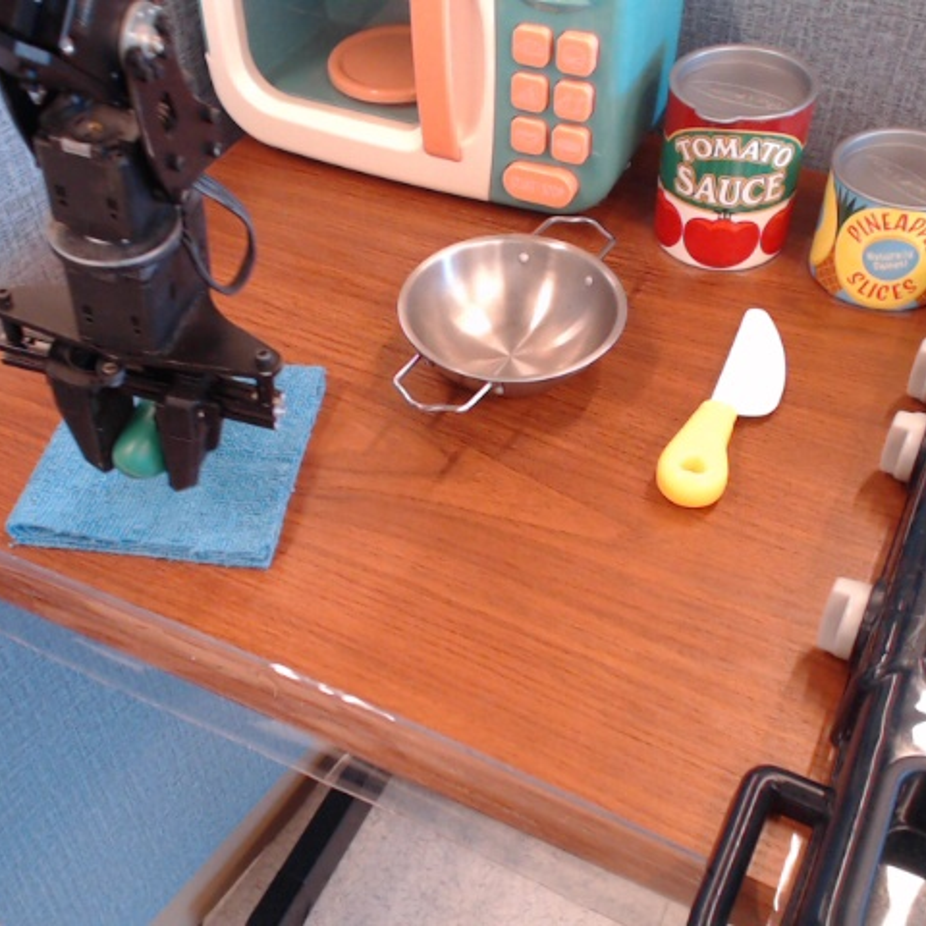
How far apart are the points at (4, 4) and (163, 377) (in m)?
0.166
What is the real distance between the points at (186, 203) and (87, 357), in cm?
8.3
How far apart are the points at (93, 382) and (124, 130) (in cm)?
10.4
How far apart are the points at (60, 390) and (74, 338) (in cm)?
2.4
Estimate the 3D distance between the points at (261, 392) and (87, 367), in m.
0.063
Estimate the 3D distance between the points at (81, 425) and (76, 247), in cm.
8.5
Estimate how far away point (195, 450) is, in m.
0.411
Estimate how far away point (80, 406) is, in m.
0.408
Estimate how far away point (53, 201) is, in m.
0.345
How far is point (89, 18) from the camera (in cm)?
27.8
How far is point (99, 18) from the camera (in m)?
0.282
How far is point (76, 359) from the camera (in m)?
0.402
